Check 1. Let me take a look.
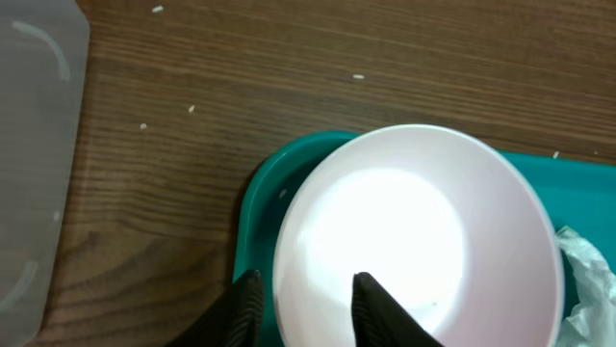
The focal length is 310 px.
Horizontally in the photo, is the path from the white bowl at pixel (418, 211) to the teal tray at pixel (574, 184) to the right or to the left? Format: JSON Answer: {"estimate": "right"}
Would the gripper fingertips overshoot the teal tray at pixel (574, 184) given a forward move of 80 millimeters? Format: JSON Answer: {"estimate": false}
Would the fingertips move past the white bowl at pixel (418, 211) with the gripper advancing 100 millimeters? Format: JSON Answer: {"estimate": true}
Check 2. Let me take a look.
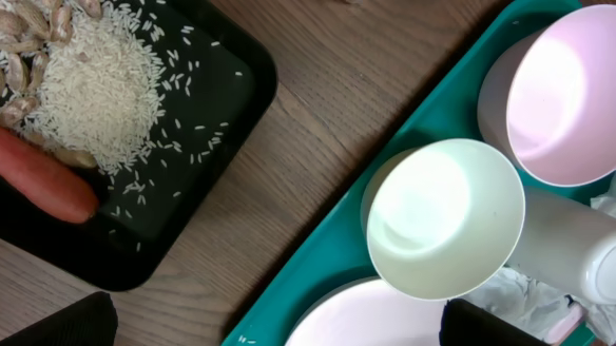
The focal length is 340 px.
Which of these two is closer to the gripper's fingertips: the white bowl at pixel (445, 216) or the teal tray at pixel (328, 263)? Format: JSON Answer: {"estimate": "teal tray"}
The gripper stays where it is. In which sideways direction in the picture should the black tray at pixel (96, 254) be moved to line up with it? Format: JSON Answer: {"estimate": "right"}
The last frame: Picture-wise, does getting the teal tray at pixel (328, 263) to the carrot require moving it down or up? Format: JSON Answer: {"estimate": "up"}
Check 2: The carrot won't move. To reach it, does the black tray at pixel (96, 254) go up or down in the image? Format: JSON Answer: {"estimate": "up"}
